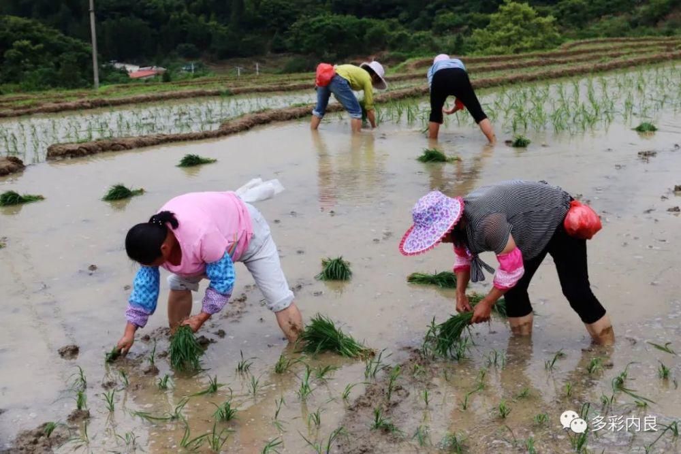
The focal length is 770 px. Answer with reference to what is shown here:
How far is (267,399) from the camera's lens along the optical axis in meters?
3.40

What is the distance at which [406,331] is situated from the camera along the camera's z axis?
4.01 m

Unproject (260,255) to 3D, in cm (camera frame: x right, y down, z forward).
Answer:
(-40, 14, 385)

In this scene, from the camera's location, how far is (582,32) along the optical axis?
34.2 metres

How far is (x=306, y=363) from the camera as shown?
3682mm

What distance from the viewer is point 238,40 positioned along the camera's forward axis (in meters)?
44.6

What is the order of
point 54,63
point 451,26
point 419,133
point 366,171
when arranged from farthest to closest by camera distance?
1. point 451,26
2. point 54,63
3. point 419,133
4. point 366,171

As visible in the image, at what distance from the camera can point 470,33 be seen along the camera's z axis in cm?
4050

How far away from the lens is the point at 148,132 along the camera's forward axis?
10.3 meters

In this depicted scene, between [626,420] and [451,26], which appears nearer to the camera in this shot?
[626,420]

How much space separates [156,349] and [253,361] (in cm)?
53

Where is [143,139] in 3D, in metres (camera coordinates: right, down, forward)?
(-2.35, -1.05, 9.20)

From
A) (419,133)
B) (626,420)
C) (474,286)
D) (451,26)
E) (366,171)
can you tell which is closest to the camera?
(626,420)

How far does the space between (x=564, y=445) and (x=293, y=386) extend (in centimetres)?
122

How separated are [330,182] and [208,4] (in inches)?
1799

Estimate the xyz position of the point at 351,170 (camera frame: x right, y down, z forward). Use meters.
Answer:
(0.10, -0.56, 7.63)

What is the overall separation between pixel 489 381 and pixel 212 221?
144 centimetres

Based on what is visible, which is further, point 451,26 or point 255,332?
point 451,26

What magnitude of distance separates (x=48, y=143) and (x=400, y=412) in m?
7.72

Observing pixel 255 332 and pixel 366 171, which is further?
pixel 366 171

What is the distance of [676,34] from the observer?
2662 cm

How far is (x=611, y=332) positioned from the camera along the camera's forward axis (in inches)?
146

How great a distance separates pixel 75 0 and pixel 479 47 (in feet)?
86.5
